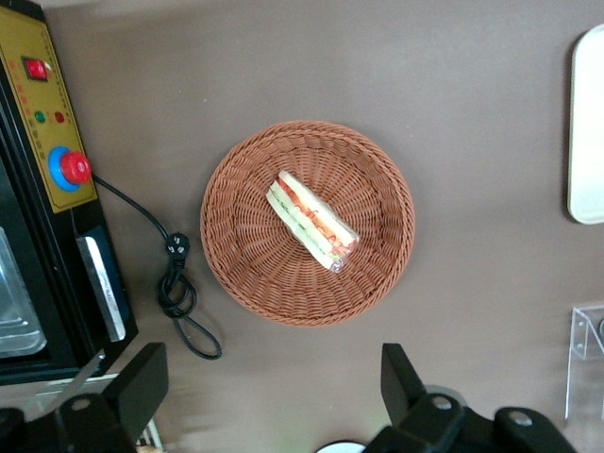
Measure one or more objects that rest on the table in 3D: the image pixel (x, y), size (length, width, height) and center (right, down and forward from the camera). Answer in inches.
1. black power cord: [177, 244], [13.4, 3.9, 0.9], [-8.3, 2.5, 22.8] in

